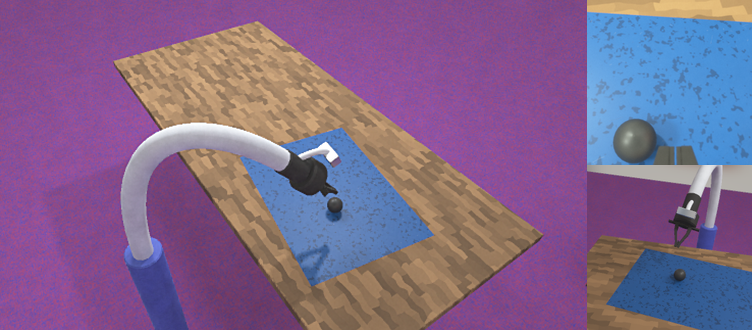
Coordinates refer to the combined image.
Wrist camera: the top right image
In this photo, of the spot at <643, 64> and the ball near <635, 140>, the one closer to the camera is the ball near <635, 140>.
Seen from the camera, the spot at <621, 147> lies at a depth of 0.171 meters.
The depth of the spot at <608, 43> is 0.269 meters.
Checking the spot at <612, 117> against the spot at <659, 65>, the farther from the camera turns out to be the spot at <659, 65>.
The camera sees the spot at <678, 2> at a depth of 0.321 meters.
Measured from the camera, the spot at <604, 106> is 0.227 meters away.
